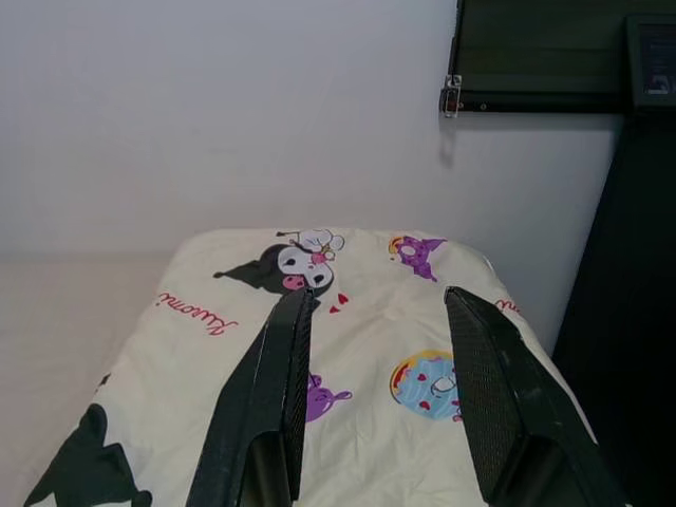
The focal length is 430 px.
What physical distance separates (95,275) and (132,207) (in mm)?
160

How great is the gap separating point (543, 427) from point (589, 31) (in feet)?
3.293

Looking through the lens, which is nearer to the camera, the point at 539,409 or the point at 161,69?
the point at 539,409

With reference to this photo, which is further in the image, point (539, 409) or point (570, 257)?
point (570, 257)

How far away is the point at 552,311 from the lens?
111.5 centimetres

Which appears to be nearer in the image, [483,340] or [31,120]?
[483,340]

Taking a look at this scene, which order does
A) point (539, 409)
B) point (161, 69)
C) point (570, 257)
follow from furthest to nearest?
point (570, 257) → point (161, 69) → point (539, 409)

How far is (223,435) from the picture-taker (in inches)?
2.70

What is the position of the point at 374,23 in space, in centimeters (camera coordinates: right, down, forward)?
(6.7, -43.0, 82.6)

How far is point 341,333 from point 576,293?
2.259 feet

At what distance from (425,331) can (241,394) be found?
2.099 feet

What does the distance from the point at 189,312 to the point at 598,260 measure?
0.880 m

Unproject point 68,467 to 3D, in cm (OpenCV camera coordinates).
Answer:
(-28.5, 23.1, 44.8)

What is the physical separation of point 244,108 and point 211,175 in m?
0.157

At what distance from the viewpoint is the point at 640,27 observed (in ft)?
2.704

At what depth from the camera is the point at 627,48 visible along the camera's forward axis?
0.829 meters

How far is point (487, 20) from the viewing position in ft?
2.696

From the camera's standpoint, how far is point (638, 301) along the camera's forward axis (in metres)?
0.870

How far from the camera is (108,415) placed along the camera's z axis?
50.4cm

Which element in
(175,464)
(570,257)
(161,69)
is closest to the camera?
(175,464)

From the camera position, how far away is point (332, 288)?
2.516ft

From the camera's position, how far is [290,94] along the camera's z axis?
2.820 ft

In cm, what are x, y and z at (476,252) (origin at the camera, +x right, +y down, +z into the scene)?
(28.4, 1.2, 88.7)
